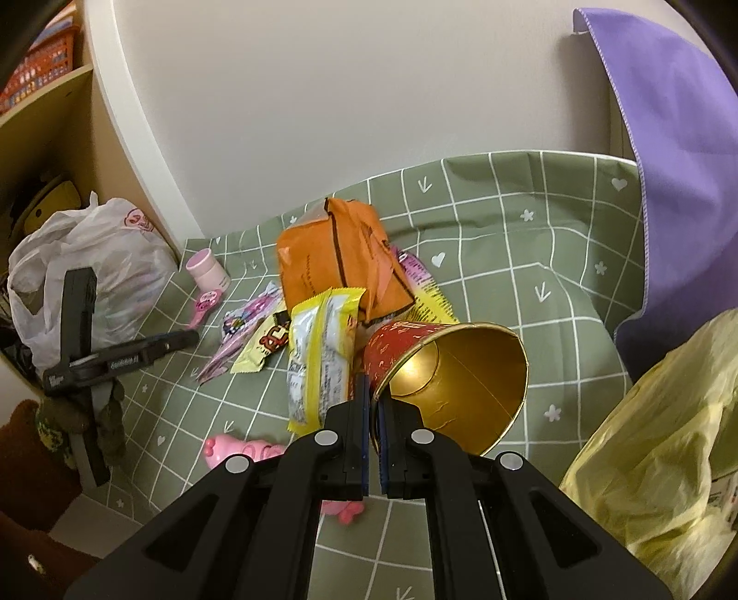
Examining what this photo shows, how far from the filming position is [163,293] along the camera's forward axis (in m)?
0.360

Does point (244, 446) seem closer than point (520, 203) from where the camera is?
Yes

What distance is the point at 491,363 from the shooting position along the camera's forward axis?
13.5 cm

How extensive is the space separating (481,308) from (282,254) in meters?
0.202

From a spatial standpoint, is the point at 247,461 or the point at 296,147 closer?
the point at 247,461

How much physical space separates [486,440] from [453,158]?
0.229m

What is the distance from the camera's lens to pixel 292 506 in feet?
0.162

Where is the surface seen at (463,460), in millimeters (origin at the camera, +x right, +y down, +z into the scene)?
(25, 40, 66)

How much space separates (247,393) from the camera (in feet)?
0.843

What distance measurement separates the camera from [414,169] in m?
0.252

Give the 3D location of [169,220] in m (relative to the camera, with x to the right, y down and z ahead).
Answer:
(-0.343, -0.154, 0.378)

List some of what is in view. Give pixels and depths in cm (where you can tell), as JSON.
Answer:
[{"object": "orange packet", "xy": [342, 258], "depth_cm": 23.6}, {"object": "purple cloth", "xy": [678, 129]}, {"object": "white plastic bag", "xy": [127, 265], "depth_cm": 29.1}, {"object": "yellow-edged silver wrapper", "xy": [321, 356], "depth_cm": 19.8}, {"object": "yellow plastic bag", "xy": [659, 443]}, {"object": "green checked cloth", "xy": [530, 239], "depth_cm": 21.9}]

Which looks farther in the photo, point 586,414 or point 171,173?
point 171,173

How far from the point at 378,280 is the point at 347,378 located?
8.1 cm

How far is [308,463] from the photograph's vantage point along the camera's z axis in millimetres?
64

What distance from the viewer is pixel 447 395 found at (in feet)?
0.495

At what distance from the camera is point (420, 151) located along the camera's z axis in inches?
10.42

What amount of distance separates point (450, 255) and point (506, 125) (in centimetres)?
15.1
